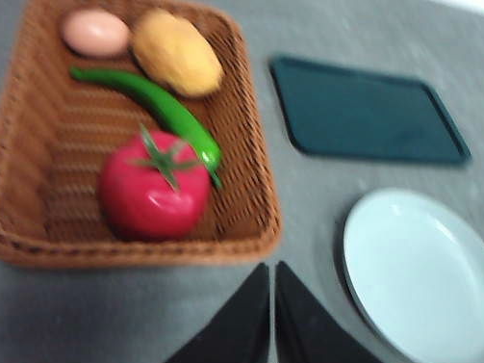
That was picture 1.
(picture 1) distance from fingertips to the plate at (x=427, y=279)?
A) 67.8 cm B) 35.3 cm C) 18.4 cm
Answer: B) 35.3 cm
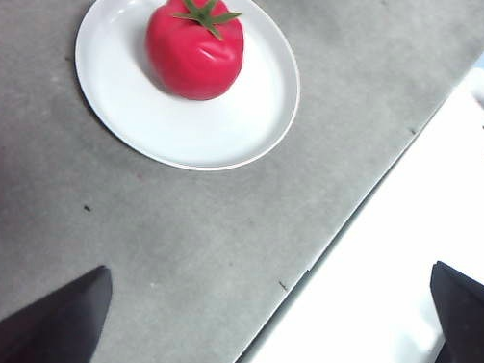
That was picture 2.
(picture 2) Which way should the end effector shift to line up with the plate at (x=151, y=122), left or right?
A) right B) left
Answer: B) left
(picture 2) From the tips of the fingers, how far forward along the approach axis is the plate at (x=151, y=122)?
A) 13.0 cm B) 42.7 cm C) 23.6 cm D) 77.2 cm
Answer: C) 23.6 cm
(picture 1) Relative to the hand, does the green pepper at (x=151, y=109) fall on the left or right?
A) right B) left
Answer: B) left
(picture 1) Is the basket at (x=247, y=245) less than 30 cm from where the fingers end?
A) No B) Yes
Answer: B) Yes
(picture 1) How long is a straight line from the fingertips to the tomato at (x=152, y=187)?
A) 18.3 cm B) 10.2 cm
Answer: A) 18.3 cm
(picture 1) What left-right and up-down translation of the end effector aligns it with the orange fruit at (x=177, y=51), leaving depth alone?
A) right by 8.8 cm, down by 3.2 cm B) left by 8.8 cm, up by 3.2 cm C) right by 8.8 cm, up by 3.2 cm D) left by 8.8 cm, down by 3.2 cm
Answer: B) left by 8.8 cm, up by 3.2 cm
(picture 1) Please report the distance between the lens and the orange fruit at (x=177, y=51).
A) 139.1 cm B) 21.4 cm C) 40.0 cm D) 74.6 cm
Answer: C) 40.0 cm
